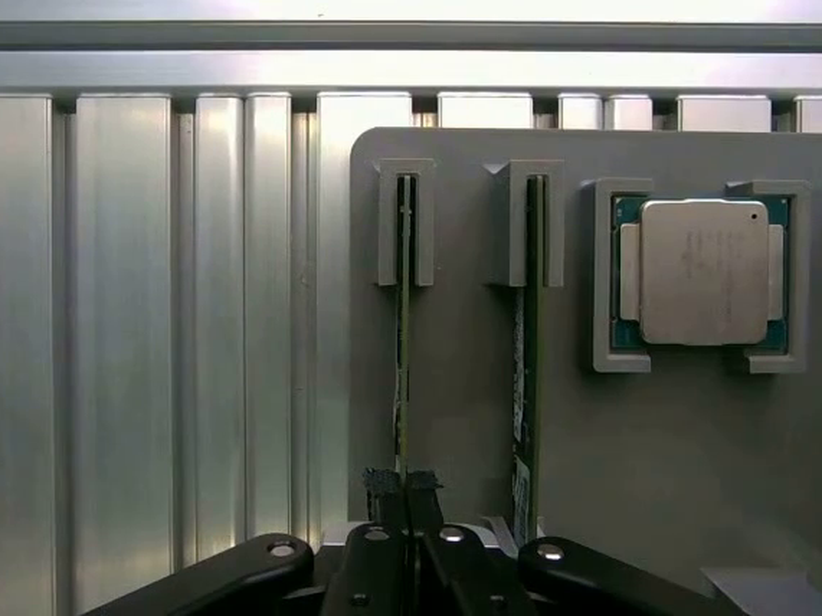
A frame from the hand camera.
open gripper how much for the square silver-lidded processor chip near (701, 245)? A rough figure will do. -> About 4 centimetres.
